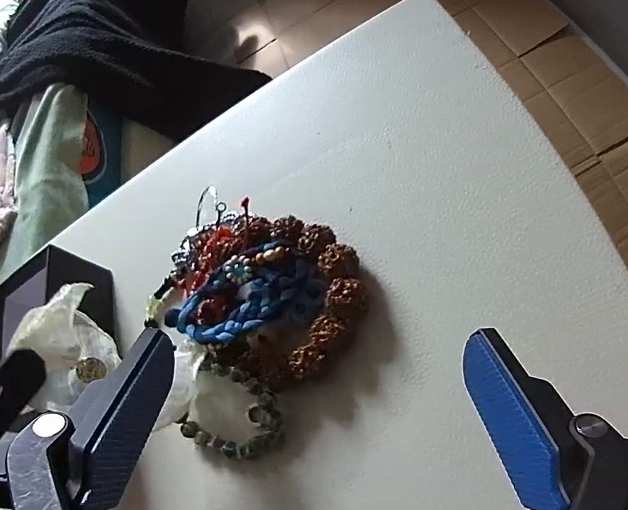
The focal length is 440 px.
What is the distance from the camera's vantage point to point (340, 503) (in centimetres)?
17.6

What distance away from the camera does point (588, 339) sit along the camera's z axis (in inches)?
5.76

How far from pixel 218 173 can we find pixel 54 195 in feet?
1.047

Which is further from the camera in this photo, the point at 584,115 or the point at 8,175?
the point at 584,115

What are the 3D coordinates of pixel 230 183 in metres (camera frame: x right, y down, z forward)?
(-0.053, -0.044, 0.272)

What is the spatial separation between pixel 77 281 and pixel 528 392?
10.88 inches

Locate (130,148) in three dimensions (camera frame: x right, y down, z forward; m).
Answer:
(-0.308, -0.175, 0.681)

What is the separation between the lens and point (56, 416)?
2.95 inches

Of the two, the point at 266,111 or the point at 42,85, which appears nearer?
the point at 266,111

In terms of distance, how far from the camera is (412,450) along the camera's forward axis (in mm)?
169

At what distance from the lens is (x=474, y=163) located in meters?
0.194

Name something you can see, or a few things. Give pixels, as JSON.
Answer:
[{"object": "brown bead bracelet", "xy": [336, 298]}, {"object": "blue braided cord", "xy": [257, 293]}, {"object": "green bead bracelet", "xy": [235, 413]}]

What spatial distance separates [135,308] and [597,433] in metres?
0.274

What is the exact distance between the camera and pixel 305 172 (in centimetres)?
24.5

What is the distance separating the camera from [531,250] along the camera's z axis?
169 millimetres

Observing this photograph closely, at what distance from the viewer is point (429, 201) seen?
0.660ft

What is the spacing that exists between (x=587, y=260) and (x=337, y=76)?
7.11 inches

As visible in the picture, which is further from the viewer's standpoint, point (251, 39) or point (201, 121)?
point (251, 39)
